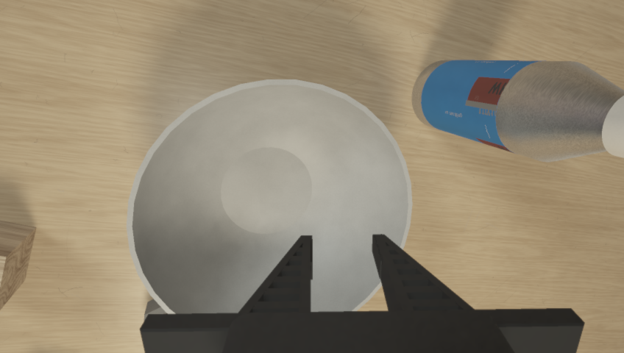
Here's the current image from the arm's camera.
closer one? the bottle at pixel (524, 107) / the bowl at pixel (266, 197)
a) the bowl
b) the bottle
b
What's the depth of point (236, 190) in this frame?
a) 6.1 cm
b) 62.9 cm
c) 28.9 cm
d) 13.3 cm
c
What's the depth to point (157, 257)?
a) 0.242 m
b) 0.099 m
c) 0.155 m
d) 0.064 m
a
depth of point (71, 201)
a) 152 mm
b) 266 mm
b
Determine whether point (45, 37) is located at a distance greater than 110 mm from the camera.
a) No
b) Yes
b
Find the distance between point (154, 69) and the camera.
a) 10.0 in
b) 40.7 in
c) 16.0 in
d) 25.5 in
a
